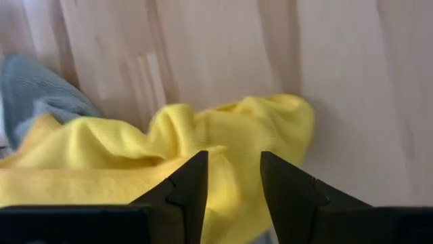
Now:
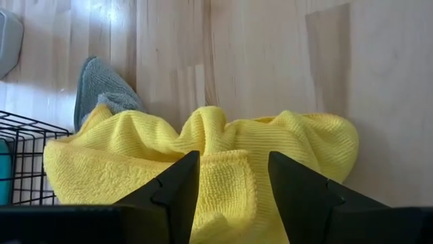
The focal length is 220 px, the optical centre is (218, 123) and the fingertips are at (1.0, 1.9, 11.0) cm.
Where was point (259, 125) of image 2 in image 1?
[227, 115]
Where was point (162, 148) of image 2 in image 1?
[132, 154]
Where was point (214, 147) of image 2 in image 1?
[190, 145]
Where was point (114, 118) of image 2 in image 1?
[66, 131]
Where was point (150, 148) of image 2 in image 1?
[119, 156]
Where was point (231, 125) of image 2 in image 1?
[200, 119]
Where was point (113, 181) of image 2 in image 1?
[83, 200]
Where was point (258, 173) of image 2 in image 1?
[236, 164]
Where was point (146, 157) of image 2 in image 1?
[116, 167]
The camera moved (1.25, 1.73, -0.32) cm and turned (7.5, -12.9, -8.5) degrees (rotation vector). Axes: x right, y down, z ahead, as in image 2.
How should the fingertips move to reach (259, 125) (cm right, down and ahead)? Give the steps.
In image 1: (227, 115)
Lens distortion: small
With the camera's turn undone = (227, 115) rotated by (-7.5, 12.9, 8.5) degrees = (277, 149)
Parallax in y = 149 - 125 = 24 px
Pixels from centre = 149 - 123 = 26 px
Depth = (focal length · move down - pixels from centre · move ahead) / parallax = (220 · 1.73 - 26 · (-0.32)) / 24 = (380.6 - (-8.32)) / 24 = 388.92 / 24 = 16.2 cm
Right of the camera = (x - centre x) · depth / focal length = (259 - 218) · 16.2 / 220 = 3.0 cm
Down from the camera = (y - centre y) · depth / focal length = (125 - 123) · 16.2 / 220 = 0.1 cm
From the fingertips = (right, down, depth) - fingertips = (3.0, 0.1, 16.2) - (1.0, 1.9, 11.0) = (2.0, -1.8, 5.2) cm
Would the fingertips close on that exact spot? no
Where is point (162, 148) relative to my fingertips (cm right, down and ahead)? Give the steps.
In image 1: (132, 154)
Lens distortion: small
With the camera's turn undone = (132, 154) rotated by (-7.5, 12.9, 8.5) degrees = (178, 172)
Parallax in y = 172 - 148 = 24 px
Pixels from centre = 172 - 123 = 49 px
Depth = (focal length · move down - pixels from centre · move ahead) / parallax = (220 · 1.73 - 49 · (-0.32)) / 24 = (380.6 - (-15.68)) / 24 = 396.28 / 24 = 16.5 cm
Right of the camera = (x - centre x) · depth / focal length = (162 - 218) · 16.5 / 220 = -4.2 cm
Down from the camera = (y - centre y) · depth / focal length = (148 - 123) · 16.5 / 220 = 1.9 cm
From the fingertips = (right, down, depth) - fingertips = (-4.2, 1.9, 16.5) - (1.0, 1.9, 11.0) = (-5.2, 0.0, 5.5) cm
Would the fingertips close on that exact spot? no
